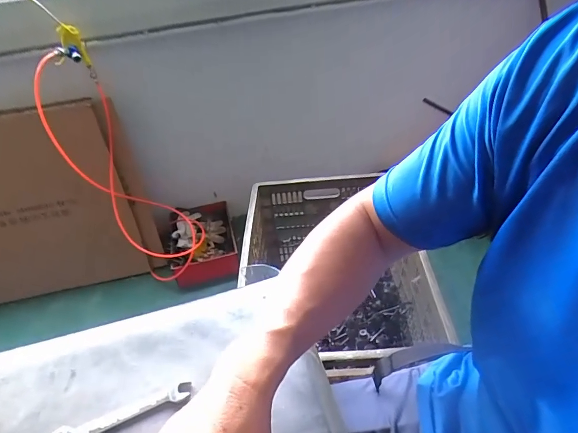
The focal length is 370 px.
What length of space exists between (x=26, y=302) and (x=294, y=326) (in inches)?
63.14

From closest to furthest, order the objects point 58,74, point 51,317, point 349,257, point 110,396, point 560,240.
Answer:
1. point 560,240
2. point 349,257
3. point 110,396
4. point 58,74
5. point 51,317

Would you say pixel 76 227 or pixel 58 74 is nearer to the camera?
pixel 58 74

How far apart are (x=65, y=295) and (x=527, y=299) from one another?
156.7cm

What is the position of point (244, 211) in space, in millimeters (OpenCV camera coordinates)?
(-234, -27, 1931)

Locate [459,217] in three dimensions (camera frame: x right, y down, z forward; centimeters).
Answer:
(14.9, 0.1, 31.9)

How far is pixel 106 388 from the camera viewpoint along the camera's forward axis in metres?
0.414

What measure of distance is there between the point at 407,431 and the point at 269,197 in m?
0.968

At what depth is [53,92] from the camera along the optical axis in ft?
3.917

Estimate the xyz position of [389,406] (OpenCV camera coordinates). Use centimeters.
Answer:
(12.3, 23.3, 44.9)

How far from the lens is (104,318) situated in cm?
135.6

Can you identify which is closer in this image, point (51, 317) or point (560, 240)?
point (560, 240)

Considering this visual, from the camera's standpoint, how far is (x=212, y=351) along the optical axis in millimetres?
436

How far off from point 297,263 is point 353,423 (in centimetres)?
23.5

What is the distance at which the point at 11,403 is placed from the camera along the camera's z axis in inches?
16.10

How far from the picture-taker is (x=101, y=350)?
451 mm

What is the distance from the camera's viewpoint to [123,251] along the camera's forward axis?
1487mm

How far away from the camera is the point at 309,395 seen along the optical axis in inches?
15.35

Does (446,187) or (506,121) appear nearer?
(506,121)

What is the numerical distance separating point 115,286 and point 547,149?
152.3cm

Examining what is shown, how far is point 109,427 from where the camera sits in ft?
1.242

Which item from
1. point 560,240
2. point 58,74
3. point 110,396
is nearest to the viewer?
point 560,240

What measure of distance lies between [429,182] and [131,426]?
1.245 feet
